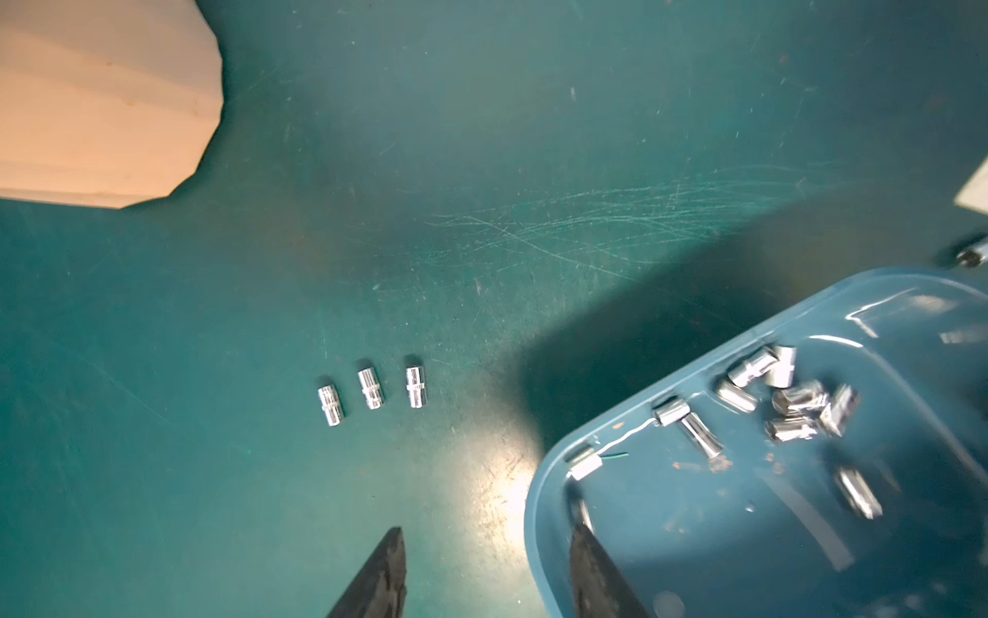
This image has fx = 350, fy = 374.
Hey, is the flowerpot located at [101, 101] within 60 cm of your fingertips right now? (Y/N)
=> Y.
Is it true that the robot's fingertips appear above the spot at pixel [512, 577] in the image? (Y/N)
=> Y.
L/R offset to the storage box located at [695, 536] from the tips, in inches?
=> Roughly 5 in to the right.
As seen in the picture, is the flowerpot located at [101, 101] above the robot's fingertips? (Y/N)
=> Y.
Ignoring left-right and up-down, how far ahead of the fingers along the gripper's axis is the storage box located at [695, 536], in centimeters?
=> 8 cm or so.
